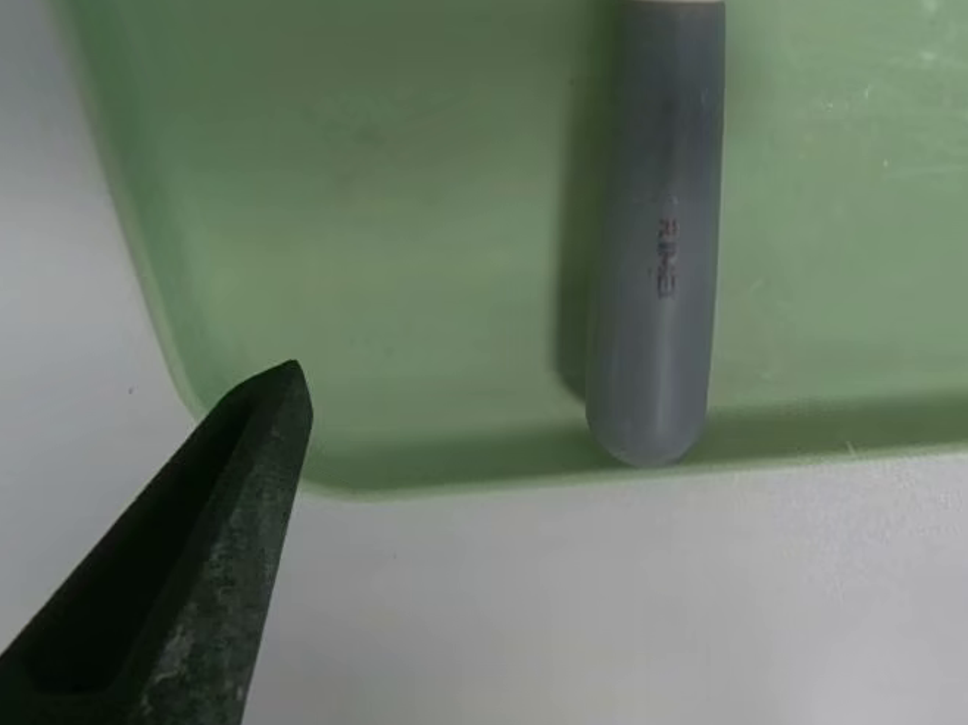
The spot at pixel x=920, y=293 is 0.0 cm above the table.
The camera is 17.3 cm above the table.
